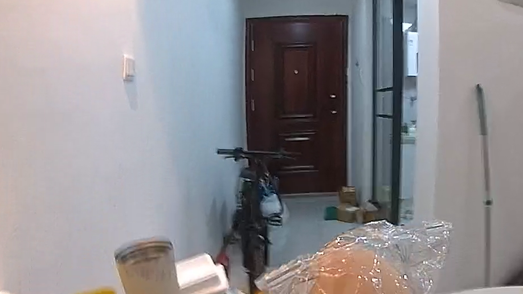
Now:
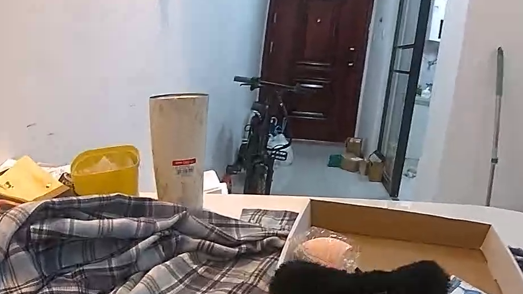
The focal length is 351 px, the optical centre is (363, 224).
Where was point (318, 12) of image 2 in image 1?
[294, 63]
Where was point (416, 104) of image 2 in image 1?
[403, 144]
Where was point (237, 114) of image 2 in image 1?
[227, 182]
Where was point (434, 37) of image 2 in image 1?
[411, 72]
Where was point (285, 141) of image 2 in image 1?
[277, 203]
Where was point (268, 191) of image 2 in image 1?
[266, 261]
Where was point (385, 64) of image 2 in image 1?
[367, 106]
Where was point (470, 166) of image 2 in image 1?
[464, 211]
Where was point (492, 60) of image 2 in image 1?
[472, 98]
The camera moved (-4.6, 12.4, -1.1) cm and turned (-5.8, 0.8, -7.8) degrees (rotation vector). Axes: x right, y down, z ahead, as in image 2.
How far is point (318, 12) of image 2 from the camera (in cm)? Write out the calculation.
Same point in image 1: (294, 63)
Lens distortion: too large to triangulate
Depth ≈ 351.4 cm
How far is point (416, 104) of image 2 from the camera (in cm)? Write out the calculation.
Same point in image 1: (403, 144)
Lens distortion: too large to triangulate
Depth ≈ 254.8 cm
